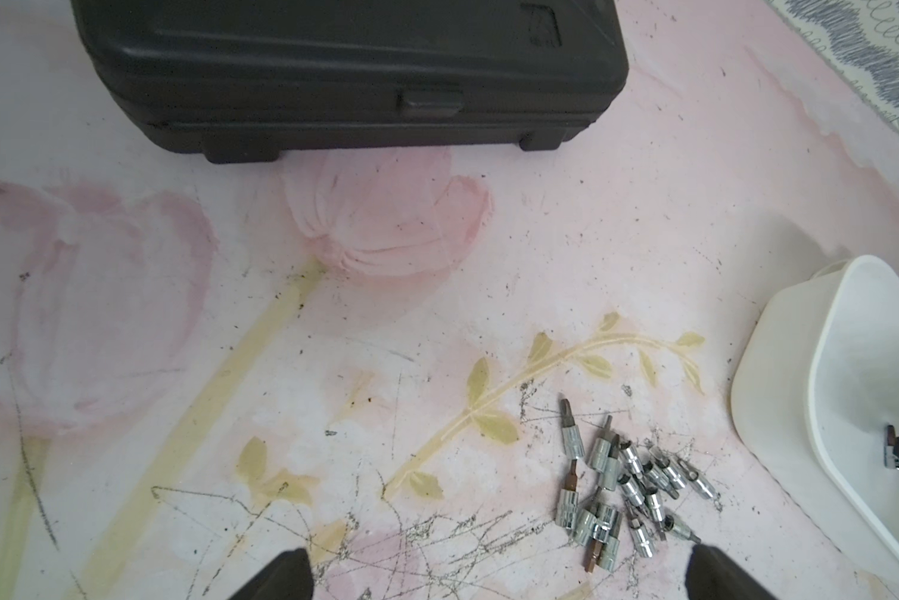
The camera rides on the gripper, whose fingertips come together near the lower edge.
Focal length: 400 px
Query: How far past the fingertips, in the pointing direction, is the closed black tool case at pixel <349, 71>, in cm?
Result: 12.2 centimeters.
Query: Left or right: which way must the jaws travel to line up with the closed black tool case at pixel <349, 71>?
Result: Left.
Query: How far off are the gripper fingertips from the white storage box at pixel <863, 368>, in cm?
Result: 42.4 centimeters.
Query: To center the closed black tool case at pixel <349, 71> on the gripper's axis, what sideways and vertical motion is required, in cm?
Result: Left 5.8 centimeters and up 10.6 centimeters.
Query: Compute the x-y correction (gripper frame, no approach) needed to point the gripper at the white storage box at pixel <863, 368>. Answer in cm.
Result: Right 32.9 centimeters and down 9.3 centimeters.
